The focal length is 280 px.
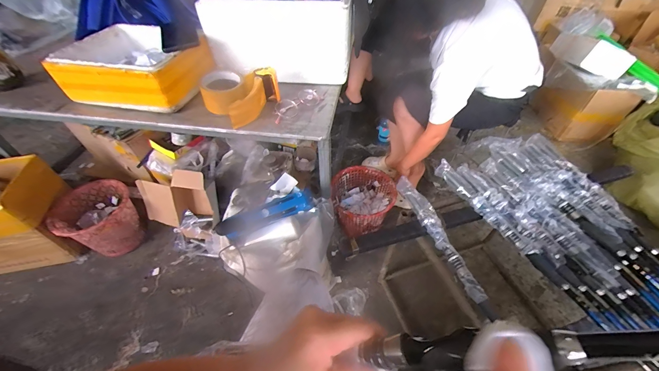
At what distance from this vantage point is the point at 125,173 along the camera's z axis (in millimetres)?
1334

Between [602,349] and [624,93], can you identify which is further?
[624,93]

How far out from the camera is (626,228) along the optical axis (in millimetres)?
706

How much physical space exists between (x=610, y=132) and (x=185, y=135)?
2209 mm

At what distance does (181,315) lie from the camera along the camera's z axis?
3.540 ft

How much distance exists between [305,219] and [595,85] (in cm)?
170.5

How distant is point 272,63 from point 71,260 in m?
1.289

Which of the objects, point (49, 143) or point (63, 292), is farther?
point (49, 143)

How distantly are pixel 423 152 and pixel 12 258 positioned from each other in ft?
5.581

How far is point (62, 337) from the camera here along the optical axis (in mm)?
1031

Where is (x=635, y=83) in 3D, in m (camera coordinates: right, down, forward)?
(1.585, -0.526, 1.444)

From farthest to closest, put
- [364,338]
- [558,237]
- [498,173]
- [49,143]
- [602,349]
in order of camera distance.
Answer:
[49,143] > [498,173] > [558,237] > [364,338] > [602,349]

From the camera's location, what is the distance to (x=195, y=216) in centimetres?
121.2

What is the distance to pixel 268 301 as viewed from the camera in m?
0.568

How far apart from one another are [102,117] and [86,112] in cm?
3.4

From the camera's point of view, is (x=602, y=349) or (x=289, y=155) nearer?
(x=602, y=349)

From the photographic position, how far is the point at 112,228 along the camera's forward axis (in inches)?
44.91

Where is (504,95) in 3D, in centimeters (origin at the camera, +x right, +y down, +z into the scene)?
(62.3, -31.9, 99.4)

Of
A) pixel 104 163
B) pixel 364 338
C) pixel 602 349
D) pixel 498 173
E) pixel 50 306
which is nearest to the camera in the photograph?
pixel 602 349

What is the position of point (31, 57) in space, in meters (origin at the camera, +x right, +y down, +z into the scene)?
(-0.727, -0.312, 0.682)

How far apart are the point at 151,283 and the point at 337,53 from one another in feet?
3.856

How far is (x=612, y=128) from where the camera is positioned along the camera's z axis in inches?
61.08

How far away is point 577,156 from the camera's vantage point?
5.286ft
